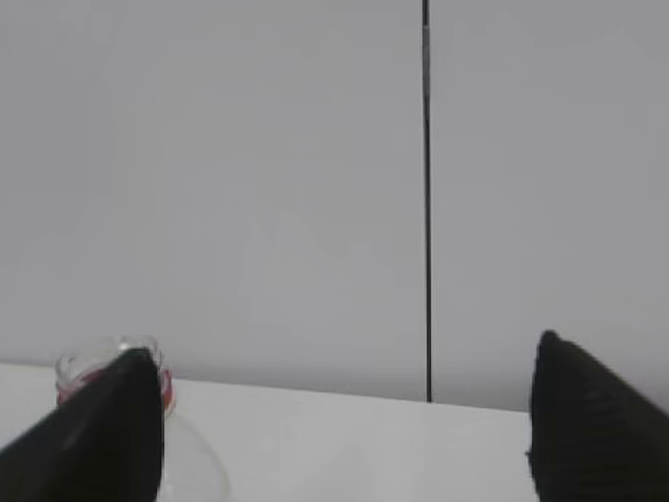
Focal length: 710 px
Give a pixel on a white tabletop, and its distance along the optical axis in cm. [378, 498], 44.6 cm
